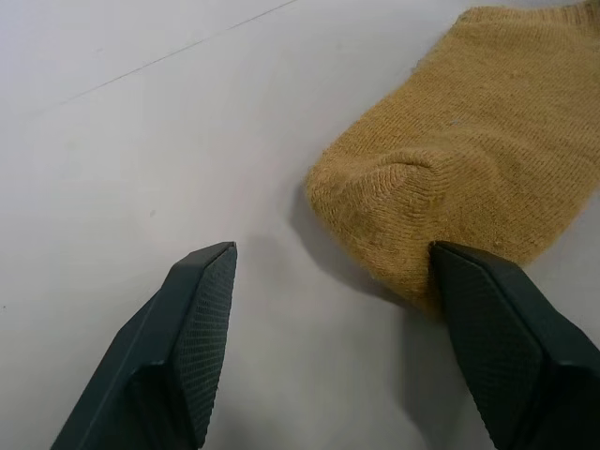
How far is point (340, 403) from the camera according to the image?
0.09 meters

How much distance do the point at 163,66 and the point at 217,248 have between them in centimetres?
14.0

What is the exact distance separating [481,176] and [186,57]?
157mm

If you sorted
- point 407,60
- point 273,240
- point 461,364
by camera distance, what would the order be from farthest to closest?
point 407,60
point 273,240
point 461,364

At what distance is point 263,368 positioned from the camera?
0.304 feet

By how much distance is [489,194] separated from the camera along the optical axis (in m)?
0.10

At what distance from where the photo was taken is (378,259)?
0.310ft

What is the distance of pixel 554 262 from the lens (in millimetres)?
97

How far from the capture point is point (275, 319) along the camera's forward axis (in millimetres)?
100

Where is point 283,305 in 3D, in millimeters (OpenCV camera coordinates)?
(-5, 22, 102)

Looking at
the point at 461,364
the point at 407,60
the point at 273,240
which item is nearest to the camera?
the point at 461,364

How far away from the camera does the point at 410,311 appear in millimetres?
97

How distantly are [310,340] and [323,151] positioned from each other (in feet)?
0.20

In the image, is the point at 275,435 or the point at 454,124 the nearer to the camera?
the point at 275,435

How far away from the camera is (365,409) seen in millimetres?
86

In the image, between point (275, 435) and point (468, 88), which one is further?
point (468, 88)

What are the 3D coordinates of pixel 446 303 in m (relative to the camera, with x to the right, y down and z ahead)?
(0.036, 0.019, 0.090)

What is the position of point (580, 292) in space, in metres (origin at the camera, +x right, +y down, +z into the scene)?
(0.070, 0.016, 0.091)

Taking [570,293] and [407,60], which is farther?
[407,60]

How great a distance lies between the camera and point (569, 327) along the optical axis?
6.1 cm

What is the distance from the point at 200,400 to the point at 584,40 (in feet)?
0.57

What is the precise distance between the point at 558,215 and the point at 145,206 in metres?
0.12

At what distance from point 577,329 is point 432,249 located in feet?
0.13
